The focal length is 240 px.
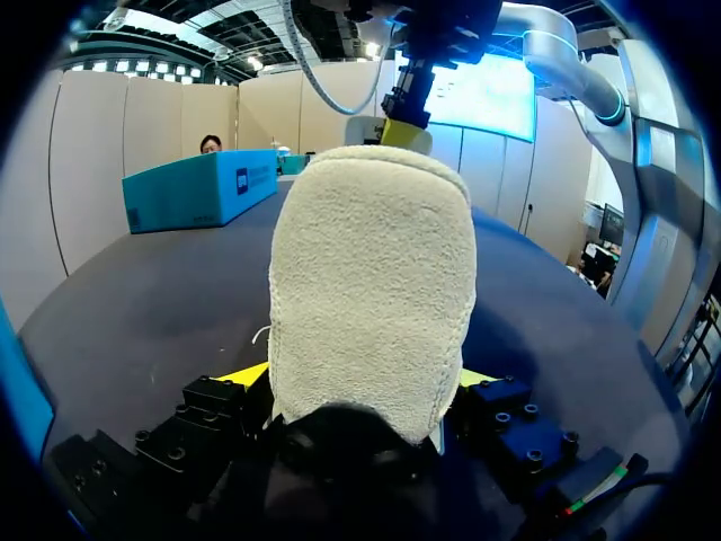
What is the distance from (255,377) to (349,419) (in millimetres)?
48

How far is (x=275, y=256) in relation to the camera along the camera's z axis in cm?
7.2

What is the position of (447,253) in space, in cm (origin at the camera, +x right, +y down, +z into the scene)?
(2.6, -0.7, 6.5)

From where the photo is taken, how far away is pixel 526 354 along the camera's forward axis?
0.151 metres

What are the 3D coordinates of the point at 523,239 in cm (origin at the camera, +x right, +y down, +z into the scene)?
(36.4, -8.1, 43.1)

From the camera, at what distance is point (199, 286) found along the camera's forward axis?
0.212 m

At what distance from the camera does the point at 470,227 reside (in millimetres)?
66

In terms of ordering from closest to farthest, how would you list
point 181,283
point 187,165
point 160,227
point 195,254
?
1. point 181,283
2. point 195,254
3. point 187,165
4. point 160,227

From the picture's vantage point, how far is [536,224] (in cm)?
191.5

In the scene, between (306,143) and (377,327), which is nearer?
(377,327)

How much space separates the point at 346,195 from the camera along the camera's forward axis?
0.064 meters

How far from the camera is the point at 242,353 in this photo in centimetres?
14.6

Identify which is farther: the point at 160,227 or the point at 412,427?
the point at 160,227

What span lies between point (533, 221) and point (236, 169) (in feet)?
8.408

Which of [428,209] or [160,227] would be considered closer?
[428,209]

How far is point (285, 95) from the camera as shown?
1.902 meters

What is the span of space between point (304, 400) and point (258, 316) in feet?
0.427

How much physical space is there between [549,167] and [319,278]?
2696mm

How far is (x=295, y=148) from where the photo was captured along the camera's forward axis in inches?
85.14

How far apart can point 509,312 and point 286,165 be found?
73.48 inches

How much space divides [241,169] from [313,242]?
0.480m

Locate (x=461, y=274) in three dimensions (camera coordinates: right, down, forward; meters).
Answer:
(0.031, -0.001, 0.066)

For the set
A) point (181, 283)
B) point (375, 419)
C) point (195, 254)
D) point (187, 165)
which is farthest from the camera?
point (187, 165)
